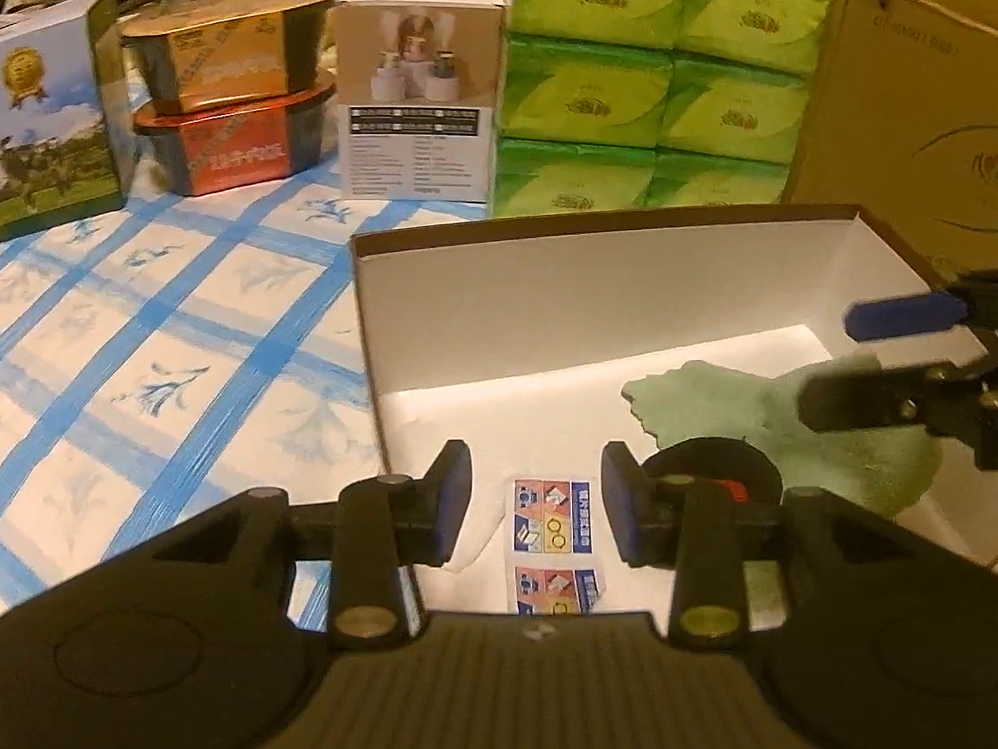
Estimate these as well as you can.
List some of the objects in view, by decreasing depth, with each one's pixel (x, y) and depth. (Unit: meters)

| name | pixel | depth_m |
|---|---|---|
| green tissue pack | [679, 179] | 0.484 |
| green tissue pack | [533, 178] | 0.469 |
| red instant food bowl | [203, 153] | 0.460 |
| green tissue pack | [714, 108] | 0.448 |
| green tissue pack | [555, 90] | 0.427 |
| small printed packet | [551, 517] | 0.294 |
| green cloth | [885, 472] | 0.271 |
| small printed packet | [537, 591] | 0.261 |

